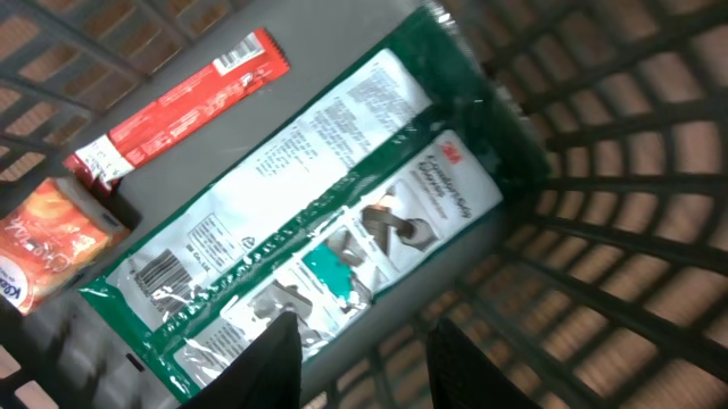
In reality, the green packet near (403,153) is 125 mm wide.
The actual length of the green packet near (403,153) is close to 296 mm.
